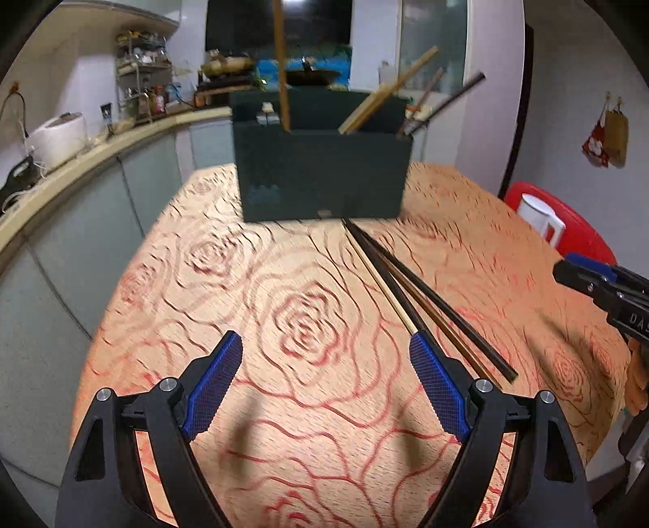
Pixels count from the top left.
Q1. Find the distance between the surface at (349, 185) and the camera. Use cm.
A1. I'd estimate 28.5 cm.

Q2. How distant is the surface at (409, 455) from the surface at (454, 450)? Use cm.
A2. I'd say 3.3 cm.

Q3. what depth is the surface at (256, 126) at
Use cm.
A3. Depth: 22.4 cm.

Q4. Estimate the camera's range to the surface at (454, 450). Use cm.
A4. About 11.2 cm from the camera.

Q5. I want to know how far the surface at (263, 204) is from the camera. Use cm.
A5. Somewhere near 28.9 cm.

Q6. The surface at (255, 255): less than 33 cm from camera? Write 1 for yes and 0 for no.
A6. 1

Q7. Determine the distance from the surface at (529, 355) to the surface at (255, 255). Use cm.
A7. Close to 29.1 cm.

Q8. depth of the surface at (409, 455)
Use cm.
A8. Its depth is about 11.4 cm.

